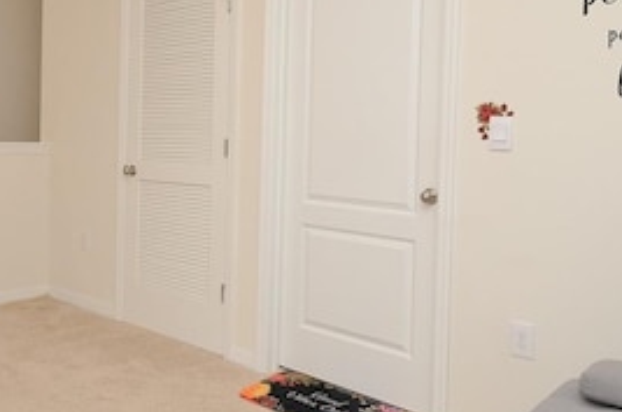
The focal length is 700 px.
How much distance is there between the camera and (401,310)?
2995 millimetres

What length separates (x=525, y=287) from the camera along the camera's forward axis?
8.55 ft

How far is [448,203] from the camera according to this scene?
8.91 feet

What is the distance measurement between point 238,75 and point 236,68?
0.12 feet

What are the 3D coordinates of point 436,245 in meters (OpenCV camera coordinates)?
(0.45, 0.13, 2.81)

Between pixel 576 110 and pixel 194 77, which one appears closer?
pixel 576 110

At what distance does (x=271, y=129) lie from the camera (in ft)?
10.6

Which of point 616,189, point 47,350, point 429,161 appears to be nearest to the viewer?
point 616,189

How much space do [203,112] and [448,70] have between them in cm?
135

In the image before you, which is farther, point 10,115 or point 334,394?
point 10,115

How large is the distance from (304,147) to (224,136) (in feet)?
1.46

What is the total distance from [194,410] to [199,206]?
109 cm

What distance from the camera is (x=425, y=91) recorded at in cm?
282

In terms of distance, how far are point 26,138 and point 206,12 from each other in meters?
2.88

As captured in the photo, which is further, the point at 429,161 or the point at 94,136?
the point at 94,136

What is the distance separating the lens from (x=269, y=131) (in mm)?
3221

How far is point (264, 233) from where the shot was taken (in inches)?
130

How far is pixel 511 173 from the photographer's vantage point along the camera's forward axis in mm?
2589

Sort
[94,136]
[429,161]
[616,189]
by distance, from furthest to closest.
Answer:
1. [94,136]
2. [429,161]
3. [616,189]

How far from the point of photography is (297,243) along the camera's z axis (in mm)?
3291

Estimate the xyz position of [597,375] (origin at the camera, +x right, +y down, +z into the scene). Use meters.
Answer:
(0.75, 0.44, 2.15)

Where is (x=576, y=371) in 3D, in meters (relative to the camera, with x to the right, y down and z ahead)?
(0.83, 0.51, 2.55)

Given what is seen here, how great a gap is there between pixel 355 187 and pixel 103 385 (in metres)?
1.38
